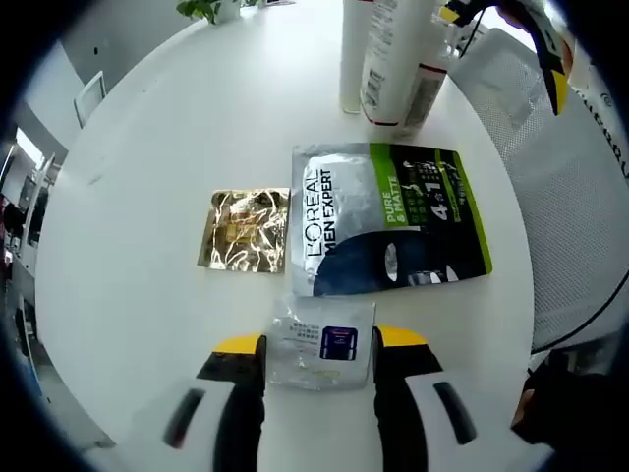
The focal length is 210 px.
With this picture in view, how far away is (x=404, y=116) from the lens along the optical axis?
13.0 cm

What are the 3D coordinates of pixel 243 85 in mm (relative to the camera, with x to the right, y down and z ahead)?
(-98, -194, 204)

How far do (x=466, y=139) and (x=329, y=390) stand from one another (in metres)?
0.270

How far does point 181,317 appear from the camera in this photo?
0.402 ft

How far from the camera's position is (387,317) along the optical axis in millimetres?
122

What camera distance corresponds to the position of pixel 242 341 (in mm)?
87

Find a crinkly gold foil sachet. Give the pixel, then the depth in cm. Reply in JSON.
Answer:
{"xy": [246, 230], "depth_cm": 14.1}

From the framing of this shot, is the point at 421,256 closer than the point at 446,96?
Yes

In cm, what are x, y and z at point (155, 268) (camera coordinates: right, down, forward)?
(-13.8, 2.8, 13.4)

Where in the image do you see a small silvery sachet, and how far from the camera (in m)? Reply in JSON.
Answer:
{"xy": [322, 343], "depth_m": 0.118}

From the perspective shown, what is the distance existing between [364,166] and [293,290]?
10.5cm

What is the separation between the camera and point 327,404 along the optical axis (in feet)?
0.340

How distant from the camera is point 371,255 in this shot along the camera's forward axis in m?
0.133

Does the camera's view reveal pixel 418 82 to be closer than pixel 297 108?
Yes

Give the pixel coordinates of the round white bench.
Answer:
(128, 246)

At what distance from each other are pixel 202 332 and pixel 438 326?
0.167m

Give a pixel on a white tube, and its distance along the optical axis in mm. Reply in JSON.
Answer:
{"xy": [401, 69], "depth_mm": 84}

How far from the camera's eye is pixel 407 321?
0.121 m

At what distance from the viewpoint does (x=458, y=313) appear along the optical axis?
0.120 metres

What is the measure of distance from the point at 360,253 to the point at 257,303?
75 millimetres

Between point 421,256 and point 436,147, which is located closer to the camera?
point 421,256
